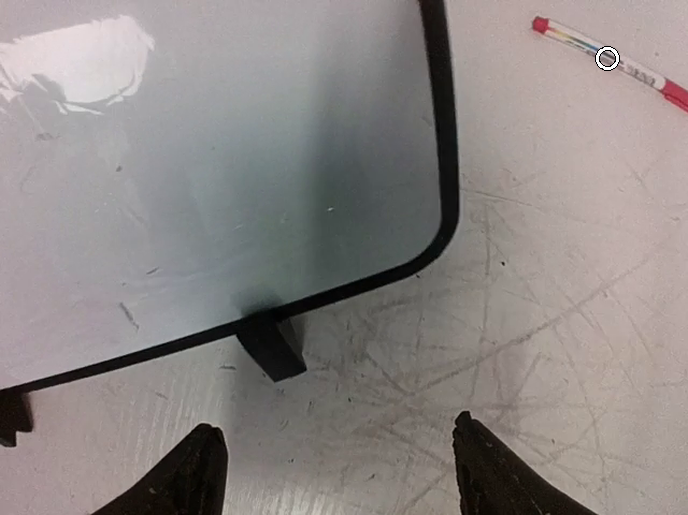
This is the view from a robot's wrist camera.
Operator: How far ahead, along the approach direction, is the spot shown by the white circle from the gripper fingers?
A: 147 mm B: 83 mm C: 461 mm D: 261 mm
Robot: A
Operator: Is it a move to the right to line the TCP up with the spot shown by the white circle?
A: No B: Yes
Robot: B
